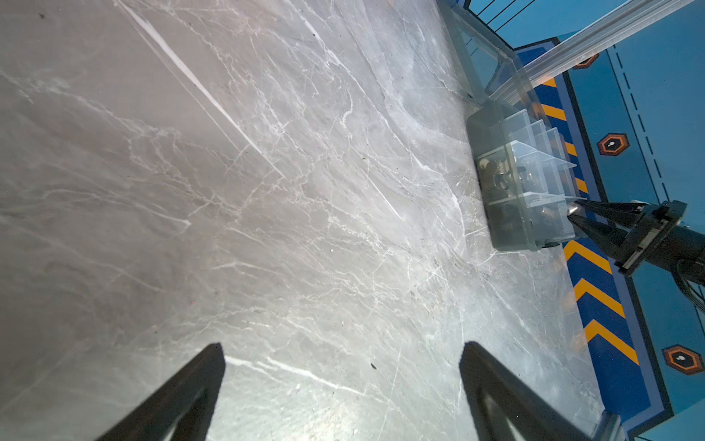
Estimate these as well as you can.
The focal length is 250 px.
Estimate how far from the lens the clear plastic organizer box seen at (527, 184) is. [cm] 32.7
